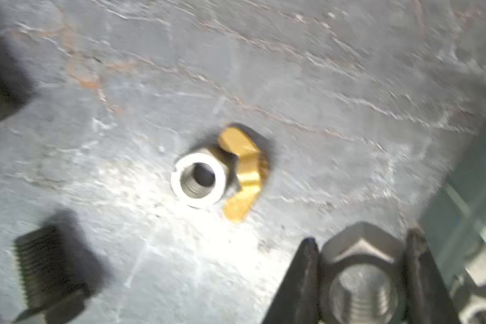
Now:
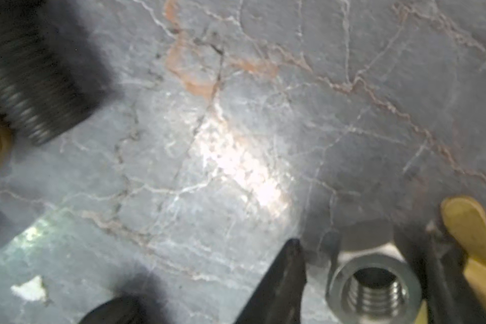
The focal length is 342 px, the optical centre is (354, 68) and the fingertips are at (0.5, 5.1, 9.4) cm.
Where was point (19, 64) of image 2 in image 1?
out of view
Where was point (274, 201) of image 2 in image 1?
[139, 144]
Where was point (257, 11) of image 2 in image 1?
[119, 35]
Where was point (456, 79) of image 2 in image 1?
[234, 57]
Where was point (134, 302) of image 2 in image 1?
[53, 228]
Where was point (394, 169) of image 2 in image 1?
[208, 113]
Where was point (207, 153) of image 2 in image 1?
[96, 121]
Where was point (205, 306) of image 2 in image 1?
[103, 223]
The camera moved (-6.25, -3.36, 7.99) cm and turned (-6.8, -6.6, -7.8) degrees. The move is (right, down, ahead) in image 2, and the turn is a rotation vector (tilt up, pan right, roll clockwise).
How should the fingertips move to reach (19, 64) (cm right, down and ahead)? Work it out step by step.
In image 1: out of view, so can't triangulate
Depth by eye ≈ 7.9 cm
Right of the camera = (x - centre x) × depth / focal length = (19 - 354) × 7.9 / 342 = -7.7 cm
Down from the camera = (y - centre y) × depth / focal length = (64 - 68) × 7.9 / 342 = -0.1 cm
From the fingertips = (right, down, depth) - fingertips = (-7.7, -0.1, 7.9) - (0.5, 5.1, 9.4) = (-8.2, -5.2, -1.5) cm
Is that point where the fingertips would close? no
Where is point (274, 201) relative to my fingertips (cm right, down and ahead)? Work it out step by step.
In image 1: (139, 144)
Lens distortion: small
Corrected for the turn = (139, 144) rotated by (6.8, 6.6, 7.8) degrees = (188, 74)
Disparity in y = 74 - 201 = -127 px
Pixels from centre = 74 - 68 = 6 px
Depth = (focal length × move down - pixels from centre × move ahead) / disparity = (342 × (-3.36) - 6 × 7.99) / (-127) = (-1149.12 - 47.94) / (-127) = -1197.06 / (-127) = 9.4 cm
Right of the camera ≈ -2.2 cm
Down from the camera ≈ 3.5 cm
From the fingertips = (right, down, depth) - fingertips = (-2.2, 3.5, 9.4) - (0.5, 5.1, 9.4) = (-2.7, -1.6, 0.0) cm
Is that point where the fingertips would close? maybe
